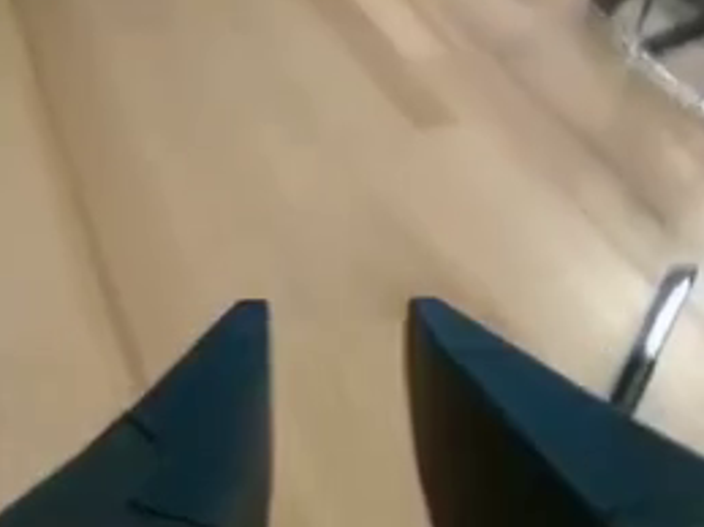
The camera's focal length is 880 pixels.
distance from the spot at pixel <599, 91> to the spot at pixel <417, 520> (millimetres)?
approximately 249 millimetres

Looking at this photo, is the spot at pixel <74, 343> or the spot at pixel <25, 36> farther from where the picture was taken?
the spot at pixel <25, 36>

How far back from the lens is the spot at pixel <183, 161> (millimetres)?
approximately 325 millimetres

How far does the camera sit from the spot at pixel <599, 91> (millimetres)?
approximately 414 millimetres

How much is the distance from the spot at pixel <615, 351> to the spot at pixel <25, 36> (millimetres)?
approximately 267 millimetres

Depth of the spot at pixel <417, 520> from the viewer (millimetres)?
approximately 237 millimetres

From the camera, how far is the spot at pixel <615, 351> (millimetres)?
approximately 295 millimetres

